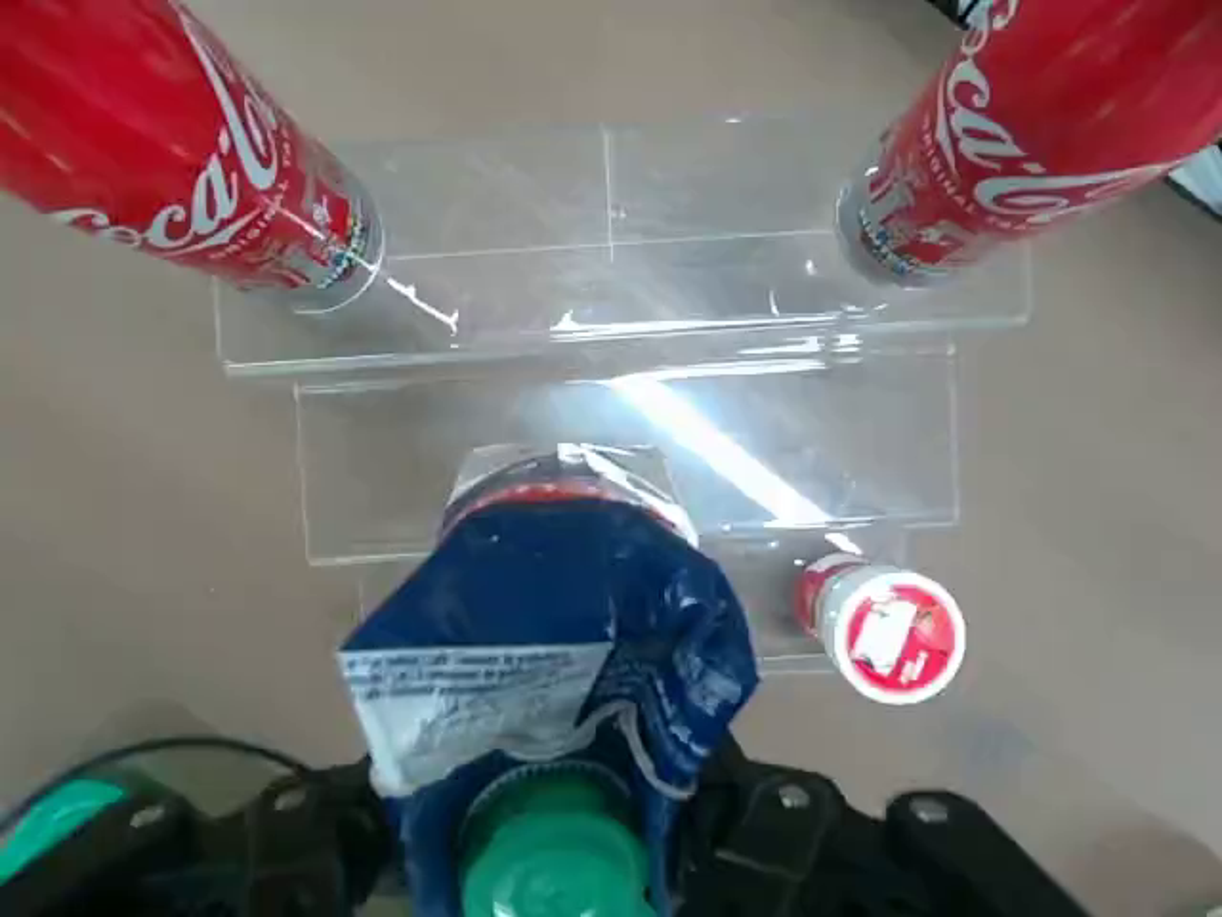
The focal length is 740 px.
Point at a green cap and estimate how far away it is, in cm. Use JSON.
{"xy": [548, 849], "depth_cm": 9.5}
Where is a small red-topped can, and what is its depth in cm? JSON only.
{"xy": [888, 625], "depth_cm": 30.3}
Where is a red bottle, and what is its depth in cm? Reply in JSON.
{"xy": [142, 138], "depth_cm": 13.9}
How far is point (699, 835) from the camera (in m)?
0.108
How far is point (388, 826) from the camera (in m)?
0.108
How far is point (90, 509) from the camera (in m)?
0.411
